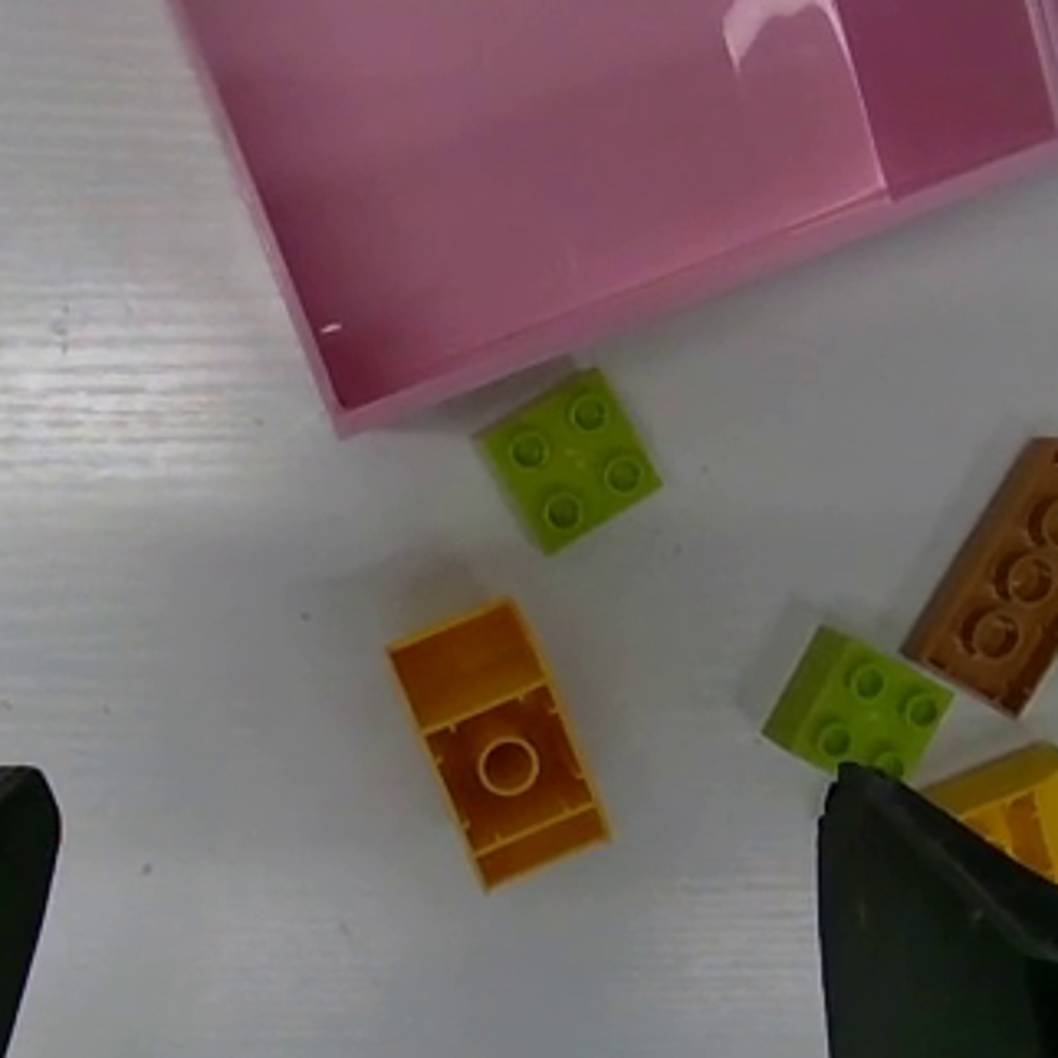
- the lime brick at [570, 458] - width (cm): 3.1
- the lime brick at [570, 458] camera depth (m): 0.293
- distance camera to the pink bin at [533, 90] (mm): 291
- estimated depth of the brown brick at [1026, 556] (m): 0.316
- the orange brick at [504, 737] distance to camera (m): 0.280
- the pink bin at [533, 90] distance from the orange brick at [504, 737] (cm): 14.6
